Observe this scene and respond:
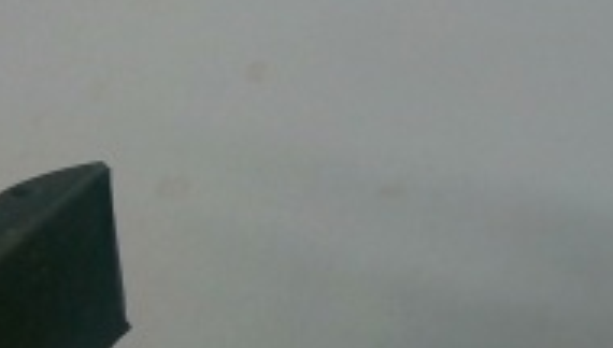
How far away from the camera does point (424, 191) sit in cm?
18.6

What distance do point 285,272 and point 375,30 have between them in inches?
3.44

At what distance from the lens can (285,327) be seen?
172 millimetres

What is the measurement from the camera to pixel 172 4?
0.813ft

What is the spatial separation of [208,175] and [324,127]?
0.116ft

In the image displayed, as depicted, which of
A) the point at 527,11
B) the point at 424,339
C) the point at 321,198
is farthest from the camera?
the point at 527,11

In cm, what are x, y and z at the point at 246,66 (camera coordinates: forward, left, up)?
(22.4, 1.8, 3.4)

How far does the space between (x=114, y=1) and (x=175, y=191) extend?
9.1cm

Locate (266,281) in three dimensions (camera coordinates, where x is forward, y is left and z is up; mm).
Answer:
(180, 9, -27)

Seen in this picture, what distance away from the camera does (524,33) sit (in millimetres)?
212

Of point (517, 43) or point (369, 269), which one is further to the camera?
point (517, 43)

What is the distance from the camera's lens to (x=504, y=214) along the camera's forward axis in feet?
0.583

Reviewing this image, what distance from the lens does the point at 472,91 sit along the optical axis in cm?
20.2

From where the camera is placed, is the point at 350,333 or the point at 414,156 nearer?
the point at 350,333

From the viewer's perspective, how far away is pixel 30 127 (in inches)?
8.86

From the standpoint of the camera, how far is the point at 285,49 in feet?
0.741

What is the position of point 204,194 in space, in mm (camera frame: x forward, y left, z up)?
(198, 27, -5)

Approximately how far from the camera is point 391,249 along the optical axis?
7.01 inches

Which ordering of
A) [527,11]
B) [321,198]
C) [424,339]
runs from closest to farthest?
[424,339] → [321,198] → [527,11]

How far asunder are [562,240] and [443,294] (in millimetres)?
33

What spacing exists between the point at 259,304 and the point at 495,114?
0.275 ft

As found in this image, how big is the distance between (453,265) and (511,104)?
5.4 centimetres
